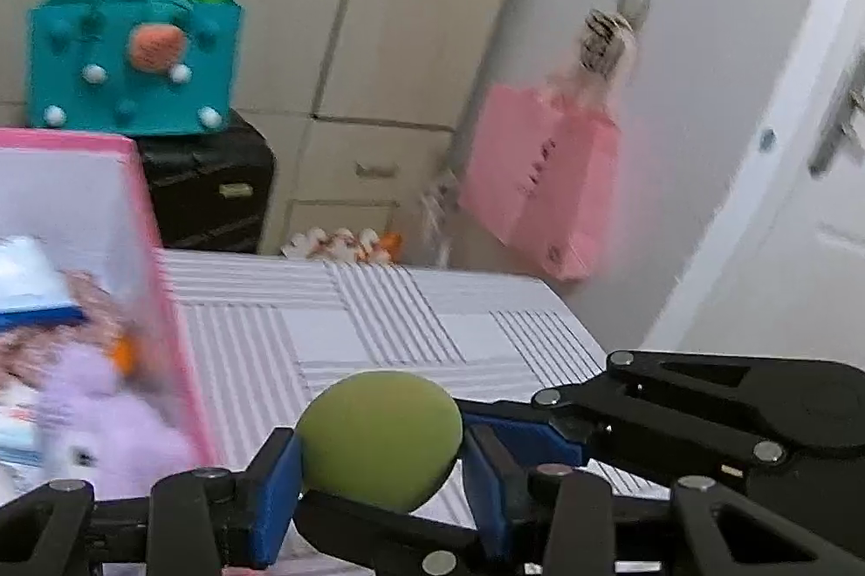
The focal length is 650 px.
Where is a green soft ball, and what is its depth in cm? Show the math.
Pixel: (380, 439)
Edges: (302, 415), (455, 457)
Span in pixels = √((455 - 302)² + (457 - 415)²) = 159 px
Real span ≈ 3.8 cm
Distance from the camera = focal length · real span / span in pixels = 650 · 3.8 / 159 = 15.5 cm
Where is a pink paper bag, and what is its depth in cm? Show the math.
Pixel: (540, 175)
Edges: (524, 256), (561, 98)
Span in pixels = √((561 - 524)² + (256 - 98)²) = 162 px
Real span ≈ 28.2 cm
Distance from the camera = focal length · real span / span in pixels = 650 · 28.2 / 162 = 113.1 cm
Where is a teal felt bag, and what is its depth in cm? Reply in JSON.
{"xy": [108, 57], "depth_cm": 79.2}
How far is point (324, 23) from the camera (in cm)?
111.0
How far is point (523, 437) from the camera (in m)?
0.165
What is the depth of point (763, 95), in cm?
75.3
